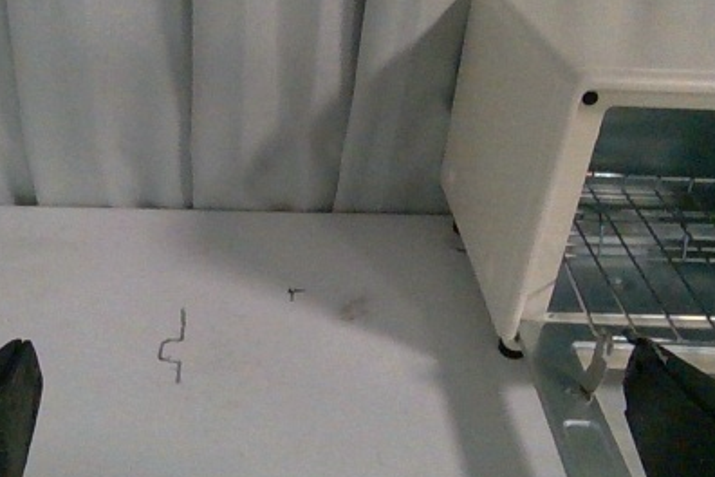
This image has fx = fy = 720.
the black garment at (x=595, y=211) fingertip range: No black garment in view
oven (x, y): (x=542, y=130)
